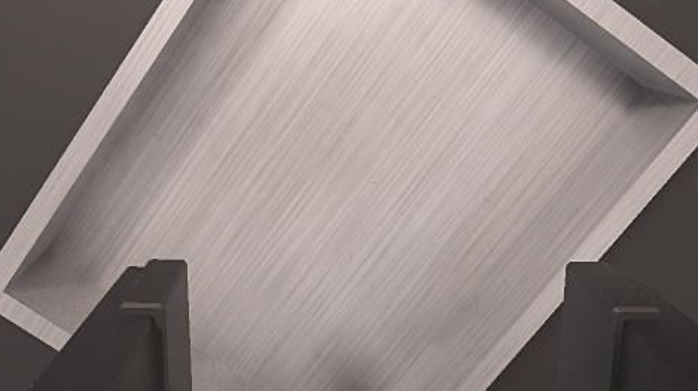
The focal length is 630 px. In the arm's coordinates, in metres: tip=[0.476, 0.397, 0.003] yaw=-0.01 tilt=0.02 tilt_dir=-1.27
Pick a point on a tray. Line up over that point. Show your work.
Tray: at (356, 153)
Spot straight below the gripper: (343, 178)
Gap right in the picture ≈ 0.004 m
Gap up in the picture ≈ 0.007 m
Picture right, in the arm's axes = (cos(yaw), sin(yaw)) = (cos(-0.01), sin(-0.01)) = (1.000, -0.010)
Picture up, in the arm's axes = (-sin(yaw), cos(yaw)) = (0.010, 1.000)
Move = gap right * picture right + gap up * picture up = 0.004 * (1.000, -0.010) + 0.007 * (0.010, 1.000) = (0.004, 0.007) m
New position = tip + move = (0.476, 0.397) + (0.004, 0.007) = (0.480, 0.404) m
Distance to move = sqrt(0.004^2 + 0.007^2) = 0.008 m
Lined up before moving (within 0.02 m)? 0.008 < 0.02, so yes
